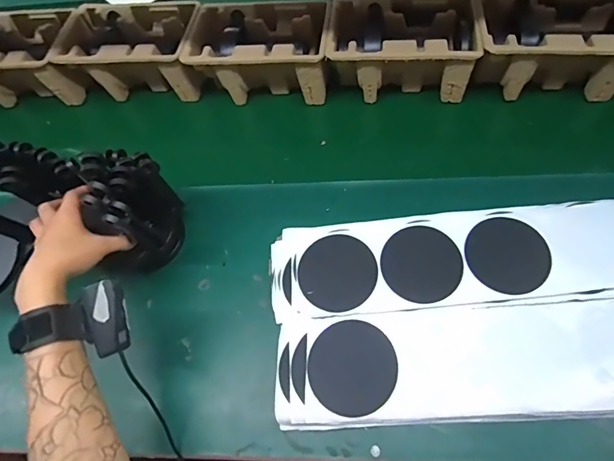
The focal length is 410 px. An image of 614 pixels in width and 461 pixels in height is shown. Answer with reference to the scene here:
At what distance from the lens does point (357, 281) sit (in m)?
0.494

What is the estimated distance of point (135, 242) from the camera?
51.2 centimetres

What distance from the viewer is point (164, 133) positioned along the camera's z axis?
840mm

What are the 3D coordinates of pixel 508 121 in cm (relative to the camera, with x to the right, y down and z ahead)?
(33.5, -18.1, 64.7)

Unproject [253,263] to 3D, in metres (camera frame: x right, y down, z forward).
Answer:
(-0.071, 0.043, 0.569)

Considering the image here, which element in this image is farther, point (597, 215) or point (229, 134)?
point (229, 134)

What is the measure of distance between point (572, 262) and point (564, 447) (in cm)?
19.5

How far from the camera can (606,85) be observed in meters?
0.572

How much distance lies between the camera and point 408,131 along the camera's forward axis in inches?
29.25

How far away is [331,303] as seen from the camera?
48.6cm

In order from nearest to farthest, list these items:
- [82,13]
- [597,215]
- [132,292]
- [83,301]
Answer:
1. [83,301]
2. [597,215]
3. [132,292]
4. [82,13]

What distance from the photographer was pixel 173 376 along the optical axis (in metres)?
0.516

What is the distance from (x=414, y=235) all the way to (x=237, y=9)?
0.478m

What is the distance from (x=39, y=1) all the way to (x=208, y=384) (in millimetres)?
1360

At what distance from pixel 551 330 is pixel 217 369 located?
1.281 ft

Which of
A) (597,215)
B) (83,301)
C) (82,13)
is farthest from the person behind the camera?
(82,13)

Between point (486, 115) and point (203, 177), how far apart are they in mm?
571

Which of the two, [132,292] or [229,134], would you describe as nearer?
[132,292]

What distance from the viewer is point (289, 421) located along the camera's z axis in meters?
0.444

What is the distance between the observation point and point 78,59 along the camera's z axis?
0.667 metres

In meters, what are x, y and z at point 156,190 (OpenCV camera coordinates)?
(-0.188, -0.053, 0.531)

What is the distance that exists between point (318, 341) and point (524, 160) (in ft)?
1.550

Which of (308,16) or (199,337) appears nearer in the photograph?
(199,337)
